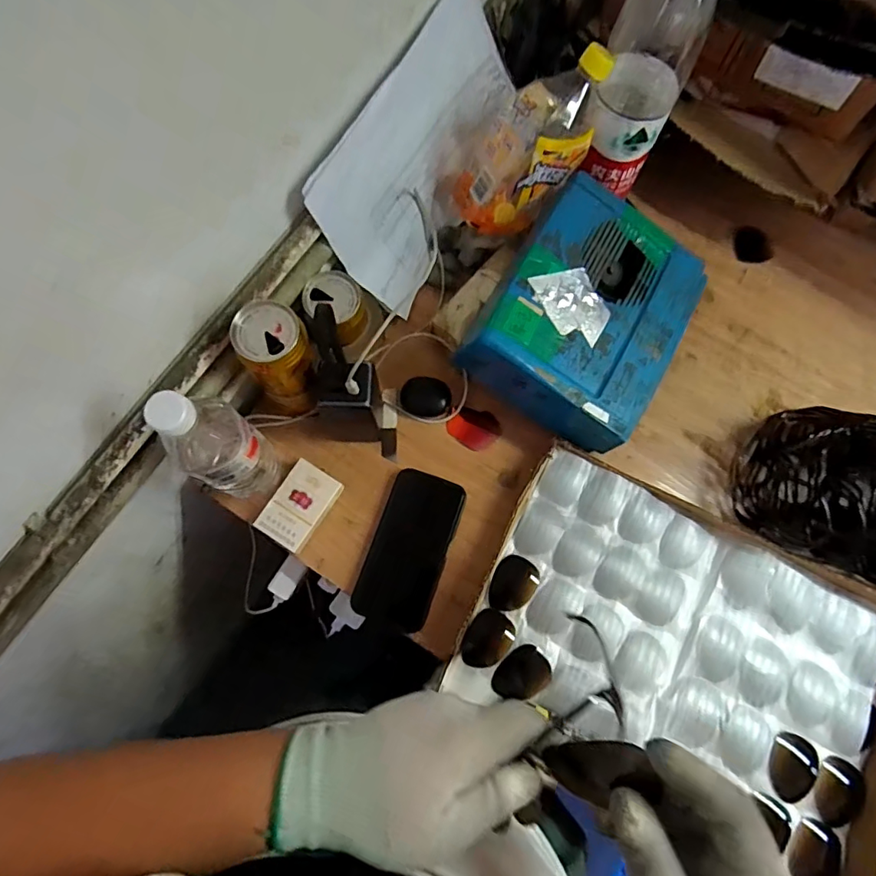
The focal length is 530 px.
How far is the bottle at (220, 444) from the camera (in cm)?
48.4
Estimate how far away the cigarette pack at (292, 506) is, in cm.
58.4
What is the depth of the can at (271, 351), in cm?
52.3
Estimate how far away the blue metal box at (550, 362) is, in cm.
58.8
